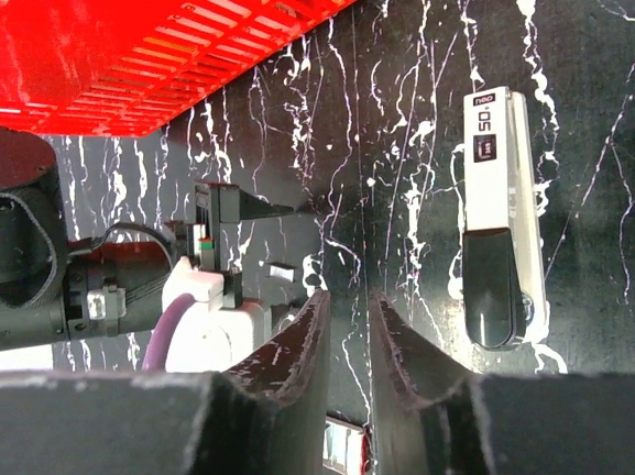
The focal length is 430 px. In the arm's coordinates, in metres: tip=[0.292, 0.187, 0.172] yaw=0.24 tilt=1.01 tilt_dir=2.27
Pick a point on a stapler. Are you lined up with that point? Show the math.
Stapler: pixel (502, 258)
Spot straight below the gripper: (462, 279)
Error right in the image ≈ 0.020 m
Error up in the image ≈ 0.011 m
Image right, in the arm's axes = (cos(yaw), sin(yaw)) = (cos(0.24), sin(0.24)) = (0.971, 0.238)
Image up, in the arm's axes = (-sin(yaw), cos(yaw)) = (-0.238, 0.971)
Move = error right × image right + error up × image up = 0.020 × (0.971, 0.238) + 0.011 × (-0.238, 0.971) = (0.017, 0.015) m
New position = tip + move = (0.292, 0.187) + (0.017, 0.015) = (0.309, 0.202) m
Length of the move = √(0.017² + 0.015²) = 0.023 m
Lined up (within 0.02 m)? 0.023 ≥ 0.02, so no
